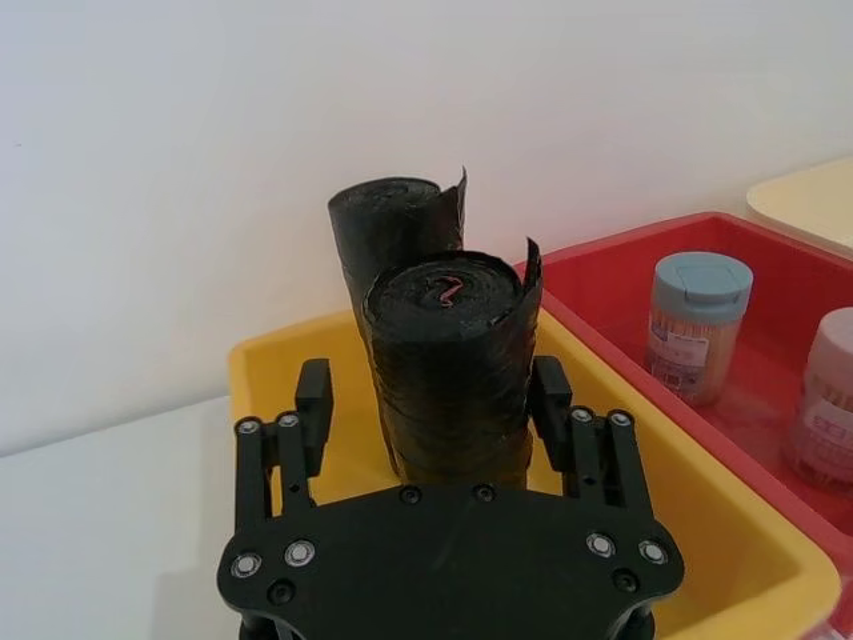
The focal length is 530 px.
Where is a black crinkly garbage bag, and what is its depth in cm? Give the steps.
Location: (451, 316)
Endpoints: (371, 358), (531, 364)
Span in pixels = √((531 - 371)² + (364 - 358)²) = 160 px
Actual span ≈ 4.4 cm
Distance = focal length · actual span / span in pixels = 530 · 4.4 / 160 = 14.6 cm
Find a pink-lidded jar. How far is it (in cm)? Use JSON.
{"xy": [819, 452], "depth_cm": 25.2}
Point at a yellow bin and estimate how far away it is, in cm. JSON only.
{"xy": [733, 526], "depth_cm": 18.7}
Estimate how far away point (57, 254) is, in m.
0.323
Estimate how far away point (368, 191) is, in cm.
22.8
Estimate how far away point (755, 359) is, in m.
0.351
